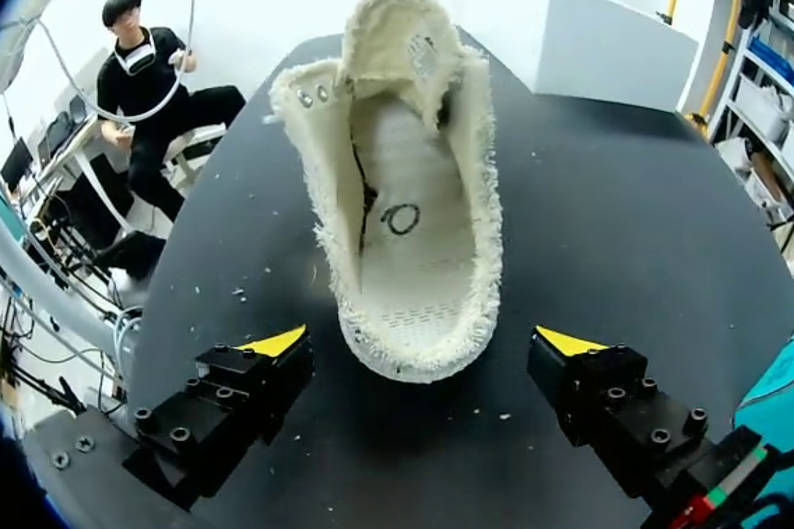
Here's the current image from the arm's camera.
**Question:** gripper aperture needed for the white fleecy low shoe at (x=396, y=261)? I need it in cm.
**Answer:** roughly 7.5 cm

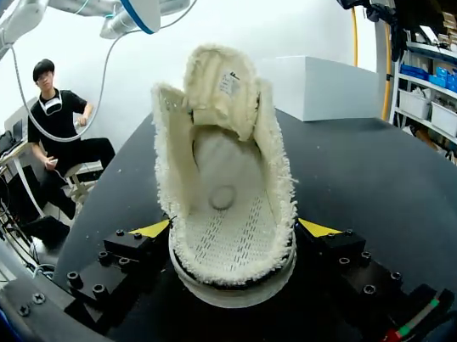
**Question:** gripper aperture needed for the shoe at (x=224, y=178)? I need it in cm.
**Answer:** roughly 7.3 cm

